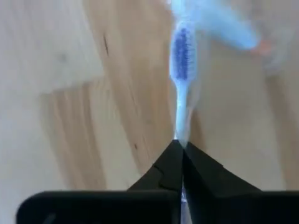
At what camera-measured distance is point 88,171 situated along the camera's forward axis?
120mm

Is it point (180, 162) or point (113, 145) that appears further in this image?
point (113, 145)

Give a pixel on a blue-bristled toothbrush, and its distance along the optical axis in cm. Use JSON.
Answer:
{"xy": [181, 56], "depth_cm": 11.1}

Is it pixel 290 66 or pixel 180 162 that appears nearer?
pixel 180 162

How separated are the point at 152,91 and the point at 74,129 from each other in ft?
0.160

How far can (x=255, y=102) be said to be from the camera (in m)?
0.115

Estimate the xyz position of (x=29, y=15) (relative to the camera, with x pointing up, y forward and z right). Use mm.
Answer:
(50, 109, -62)

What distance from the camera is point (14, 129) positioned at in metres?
0.117

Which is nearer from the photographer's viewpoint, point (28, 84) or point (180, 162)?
point (180, 162)

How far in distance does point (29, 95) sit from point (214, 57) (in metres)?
0.105

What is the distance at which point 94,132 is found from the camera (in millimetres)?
117

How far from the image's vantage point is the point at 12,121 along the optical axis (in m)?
0.116

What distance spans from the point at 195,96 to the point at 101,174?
0.235ft

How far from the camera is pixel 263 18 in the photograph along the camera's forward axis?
10.8 cm

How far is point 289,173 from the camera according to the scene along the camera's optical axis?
0.121 metres

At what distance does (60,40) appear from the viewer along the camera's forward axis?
0.110 m

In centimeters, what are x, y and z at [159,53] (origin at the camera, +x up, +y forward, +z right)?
(3.2, 11.1, 0.6)

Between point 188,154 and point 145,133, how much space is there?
37mm
